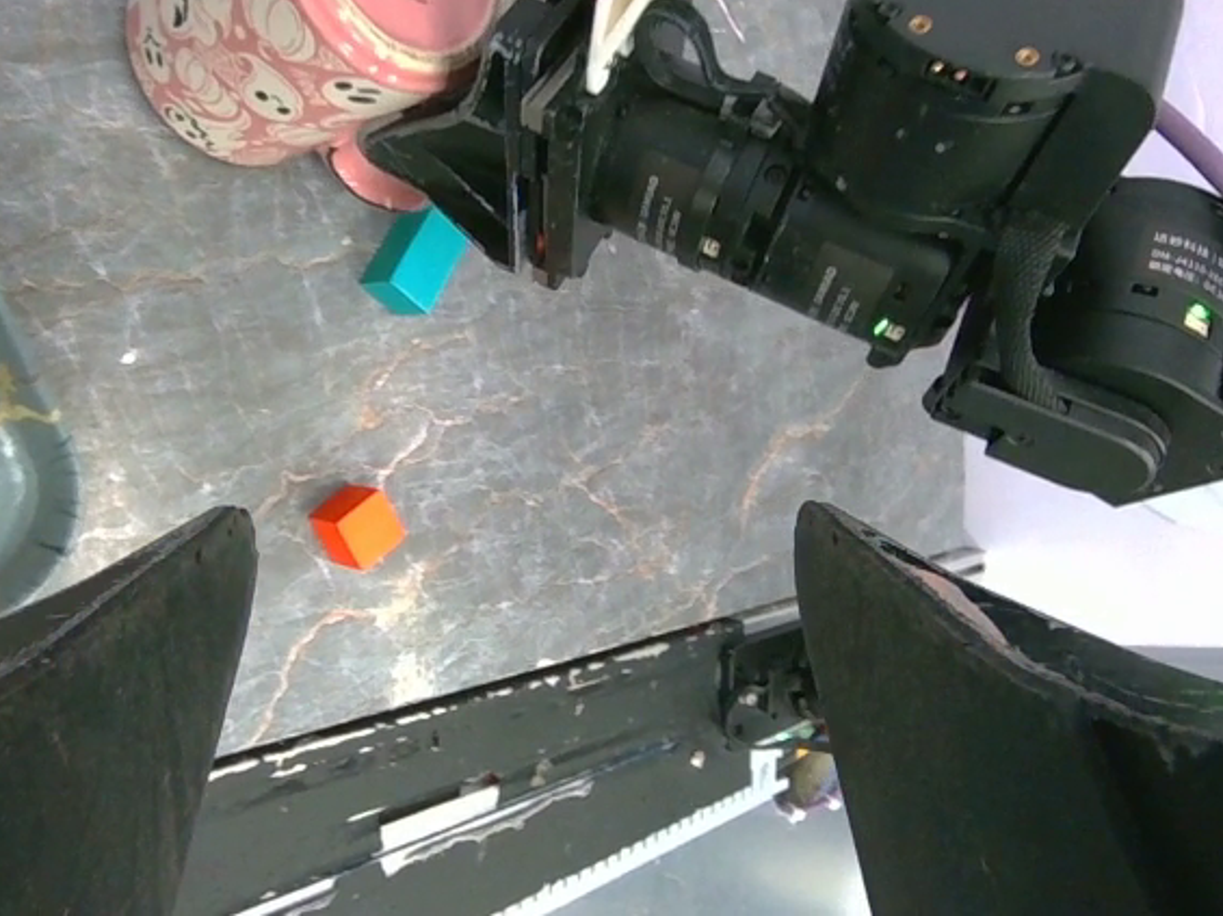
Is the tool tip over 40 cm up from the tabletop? No
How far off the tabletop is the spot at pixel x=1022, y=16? Around 28.1 cm
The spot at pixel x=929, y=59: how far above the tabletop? Around 26.8 cm
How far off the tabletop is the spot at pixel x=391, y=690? Around 0.0 cm
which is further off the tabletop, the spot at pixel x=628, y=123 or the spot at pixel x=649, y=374 The spot at pixel x=628, y=123
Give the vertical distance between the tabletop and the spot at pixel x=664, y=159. Around 18.1 cm
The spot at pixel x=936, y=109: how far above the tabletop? Around 26.5 cm
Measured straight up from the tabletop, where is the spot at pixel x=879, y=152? Around 24.8 cm
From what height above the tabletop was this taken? Around 35.7 cm
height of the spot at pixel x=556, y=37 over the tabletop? Around 17.0 cm
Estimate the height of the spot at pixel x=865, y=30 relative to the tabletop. Around 25.5 cm
